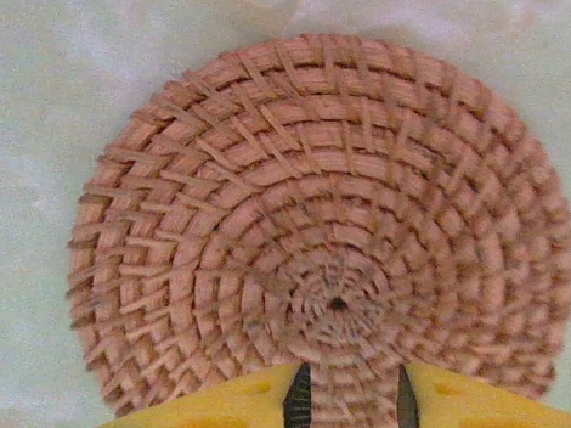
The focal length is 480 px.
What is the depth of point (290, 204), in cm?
9.5
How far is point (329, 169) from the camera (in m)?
0.09
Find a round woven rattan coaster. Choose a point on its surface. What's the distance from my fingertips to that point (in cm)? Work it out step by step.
Where the fingertips would meet: at (352, 356), depth ≈ 9.5 cm
Round woven rattan coaster: at (323, 220), depth ≈ 9.6 cm
Forward = object depth - fingertip depth = 9.6 - 9.5 = 0.1 cm
Right of the fingertips ≈ -0.6 cm
Down from the fingertips ≈ -2.7 cm
Distance = √(forward² + right² + down²) = √(0.1² + (-0.6)² + (-2.7)²) = 2.8 cm
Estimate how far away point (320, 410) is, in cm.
10.8
